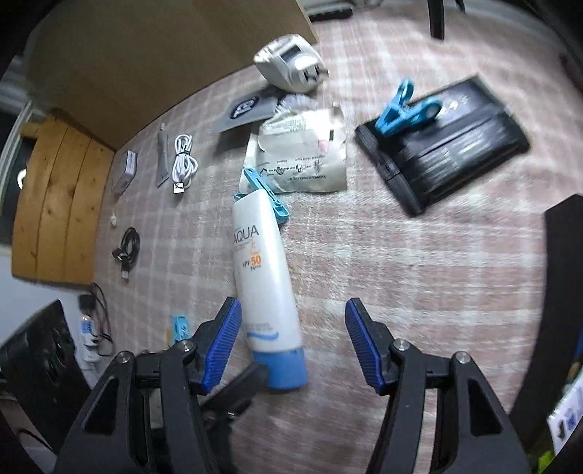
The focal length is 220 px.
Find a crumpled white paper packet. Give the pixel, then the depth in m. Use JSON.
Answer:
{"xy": [301, 156], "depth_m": 0.160}

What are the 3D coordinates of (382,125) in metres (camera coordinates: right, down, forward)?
(0.062, -0.080, 0.127)

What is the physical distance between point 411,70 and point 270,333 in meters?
0.250

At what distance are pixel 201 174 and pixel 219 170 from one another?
2.9cm

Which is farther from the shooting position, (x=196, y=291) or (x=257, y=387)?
(x=196, y=291)

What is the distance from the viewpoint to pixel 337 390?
134 millimetres

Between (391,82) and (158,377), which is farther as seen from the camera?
(391,82)

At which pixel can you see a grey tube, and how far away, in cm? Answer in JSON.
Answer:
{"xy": [163, 156], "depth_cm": 27.1}

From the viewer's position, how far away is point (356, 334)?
9.6 centimetres

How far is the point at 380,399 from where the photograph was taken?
12.0 centimetres

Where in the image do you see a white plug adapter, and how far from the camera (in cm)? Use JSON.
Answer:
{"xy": [291, 62], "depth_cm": 14.8}

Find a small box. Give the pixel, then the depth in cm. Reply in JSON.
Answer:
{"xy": [126, 169], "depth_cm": 30.8}

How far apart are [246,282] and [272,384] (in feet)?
0.243

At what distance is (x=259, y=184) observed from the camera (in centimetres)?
17.0

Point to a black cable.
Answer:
[127,248]

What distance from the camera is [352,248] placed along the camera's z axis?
5.77 inches

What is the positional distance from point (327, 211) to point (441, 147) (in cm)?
9.7

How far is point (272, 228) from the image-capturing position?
14.6cm

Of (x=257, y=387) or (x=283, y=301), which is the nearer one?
(x=257, y=387)

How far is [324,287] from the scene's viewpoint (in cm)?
15.2

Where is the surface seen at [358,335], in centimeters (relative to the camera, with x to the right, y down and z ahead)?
(3.1, 4.3, 9.4)

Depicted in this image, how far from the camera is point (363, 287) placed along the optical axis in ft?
0.458

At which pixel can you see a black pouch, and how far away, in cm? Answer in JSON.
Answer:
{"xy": [444, 146], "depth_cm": 11.4}
